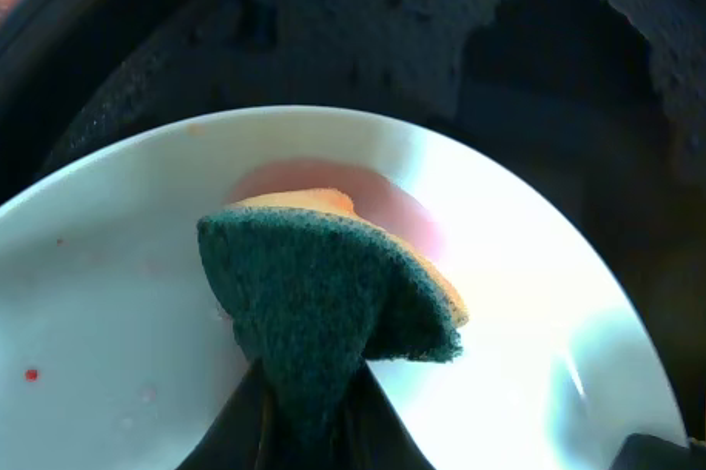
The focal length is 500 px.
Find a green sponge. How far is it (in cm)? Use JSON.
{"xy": [329, 293], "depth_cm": 8.3}
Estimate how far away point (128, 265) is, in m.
0.106
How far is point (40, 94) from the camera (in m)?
0.104
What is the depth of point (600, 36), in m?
0.156
